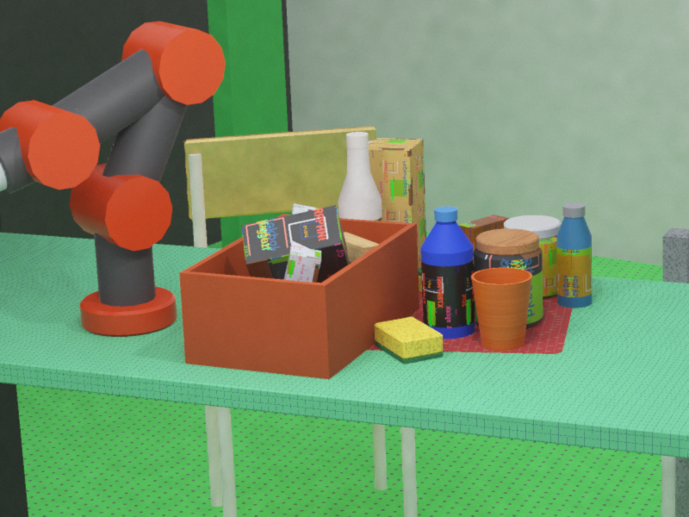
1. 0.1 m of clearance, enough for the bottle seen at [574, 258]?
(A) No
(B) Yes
B
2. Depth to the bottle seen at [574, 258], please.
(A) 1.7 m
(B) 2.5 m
B
